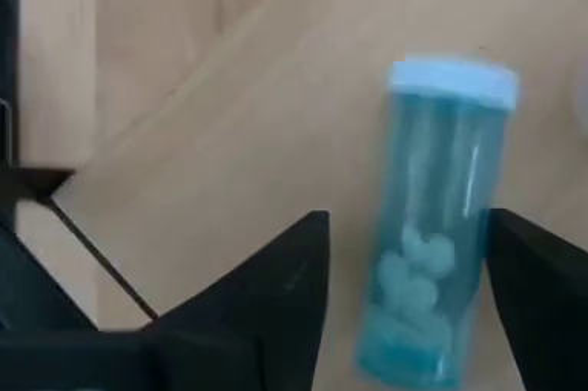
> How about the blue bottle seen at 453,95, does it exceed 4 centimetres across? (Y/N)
N
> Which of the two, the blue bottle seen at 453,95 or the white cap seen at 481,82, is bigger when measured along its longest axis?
By real-world size, the winner out of the blue bottle seen at 453,95 and the white cap seen at 481,82 is the blue bottle.
